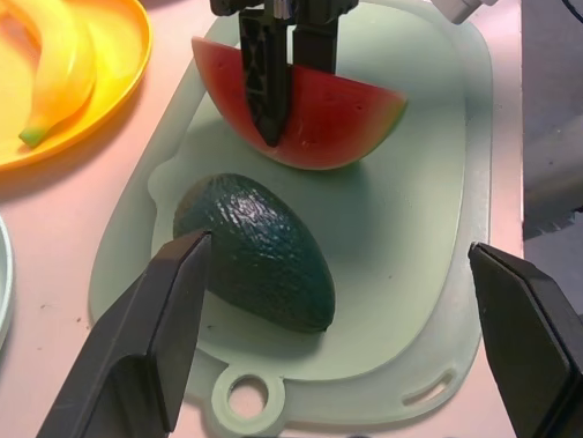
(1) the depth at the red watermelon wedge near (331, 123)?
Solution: Approx. 8.6 inches.
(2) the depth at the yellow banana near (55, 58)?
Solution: Approx. 11.5 inches.
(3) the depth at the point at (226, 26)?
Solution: Approx. 13.9 inches.
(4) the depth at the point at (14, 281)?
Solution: Approx. 8.7 inches.
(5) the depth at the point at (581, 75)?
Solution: Approx. 47.6 inches.
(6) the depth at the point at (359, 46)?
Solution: Approx. 12.9 inches.
